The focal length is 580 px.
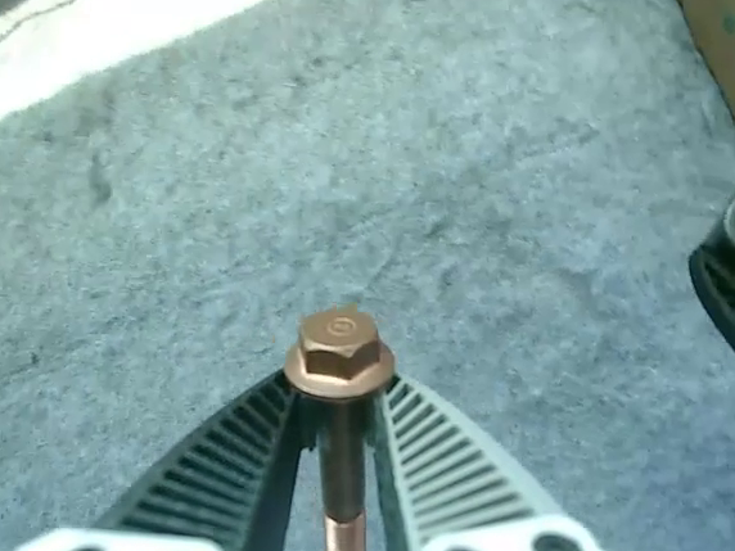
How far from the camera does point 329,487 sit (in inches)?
4.87

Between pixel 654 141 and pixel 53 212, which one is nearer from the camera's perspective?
pixel 654 141

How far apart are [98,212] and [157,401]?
10.6cm

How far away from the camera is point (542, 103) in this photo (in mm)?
285

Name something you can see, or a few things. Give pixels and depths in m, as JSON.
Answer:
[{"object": "box", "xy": [724, 26], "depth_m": 0.255}, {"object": "copper-coloured bolt", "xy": [341, 360], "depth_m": 0.104}]

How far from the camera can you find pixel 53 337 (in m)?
0.31

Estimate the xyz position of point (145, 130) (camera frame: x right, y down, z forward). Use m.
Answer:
(-0.119, -0.078, 0.311)

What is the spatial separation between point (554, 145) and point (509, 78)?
0.04 metres

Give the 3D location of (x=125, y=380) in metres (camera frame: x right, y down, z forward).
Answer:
(-0.126, 0.055, 0.299)

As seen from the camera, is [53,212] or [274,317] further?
[53,212]

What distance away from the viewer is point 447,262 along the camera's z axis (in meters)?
0.28

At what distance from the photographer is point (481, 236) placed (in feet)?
0.93

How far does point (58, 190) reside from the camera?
31.5 cm

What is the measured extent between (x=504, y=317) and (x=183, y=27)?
22.9 centimetres

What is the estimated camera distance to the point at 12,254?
31.5cm

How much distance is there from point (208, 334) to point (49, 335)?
8.9cm

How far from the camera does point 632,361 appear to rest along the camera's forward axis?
0.880ft

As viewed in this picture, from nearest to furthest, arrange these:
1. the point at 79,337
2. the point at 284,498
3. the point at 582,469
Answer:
the point at 284,498 → the point at 582,469 → the point at 79,337
